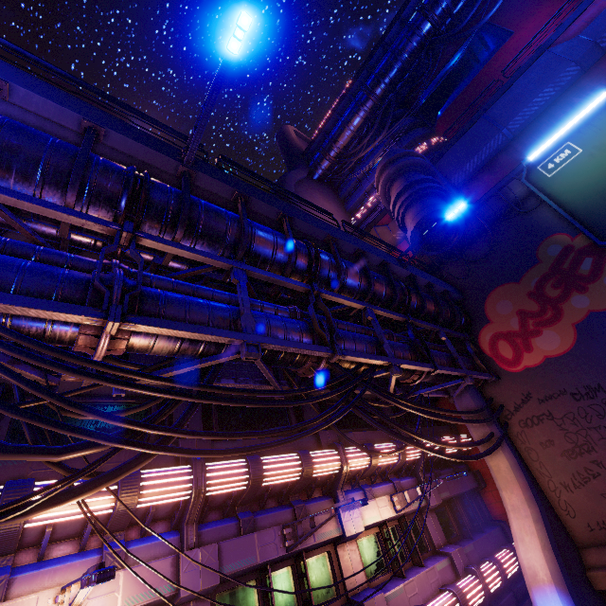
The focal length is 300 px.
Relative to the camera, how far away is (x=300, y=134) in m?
49.2

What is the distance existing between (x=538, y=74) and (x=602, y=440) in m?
19.2

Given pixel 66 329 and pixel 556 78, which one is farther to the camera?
pixel 556 78

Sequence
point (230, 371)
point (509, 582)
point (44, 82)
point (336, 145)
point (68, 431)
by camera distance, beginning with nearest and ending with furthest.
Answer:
point (68, 431) < point (44, 82) < point (230, 371) < point (509, 582) < point (336, 145)

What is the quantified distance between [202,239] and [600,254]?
51.0 ft

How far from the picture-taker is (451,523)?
13555mm

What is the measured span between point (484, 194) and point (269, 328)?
18.2m

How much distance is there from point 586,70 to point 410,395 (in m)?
19.5

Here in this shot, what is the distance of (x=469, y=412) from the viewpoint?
1200cm

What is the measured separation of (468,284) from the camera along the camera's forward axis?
16.4 metres

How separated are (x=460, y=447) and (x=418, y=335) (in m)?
4.08

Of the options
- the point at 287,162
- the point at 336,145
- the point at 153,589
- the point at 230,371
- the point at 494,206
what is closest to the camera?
the point at 153,589

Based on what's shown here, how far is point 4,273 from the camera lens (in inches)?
178

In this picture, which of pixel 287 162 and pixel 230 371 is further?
pixel 287 162

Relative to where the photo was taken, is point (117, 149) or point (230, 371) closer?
point (117, 149)

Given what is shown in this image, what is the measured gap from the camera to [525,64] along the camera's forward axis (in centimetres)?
1841

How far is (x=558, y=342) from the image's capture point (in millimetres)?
12922

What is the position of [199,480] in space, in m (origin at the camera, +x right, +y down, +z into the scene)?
(-2.55, 4.36, 7.44)

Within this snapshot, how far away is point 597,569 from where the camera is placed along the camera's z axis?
1041 cm

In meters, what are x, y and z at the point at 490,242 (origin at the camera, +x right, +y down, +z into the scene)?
(9.87, -3.16, 15.91)

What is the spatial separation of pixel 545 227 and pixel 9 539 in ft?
66.5

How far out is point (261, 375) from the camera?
37.1ft

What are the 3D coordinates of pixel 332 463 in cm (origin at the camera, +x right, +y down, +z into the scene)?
(100, 537, 1014)
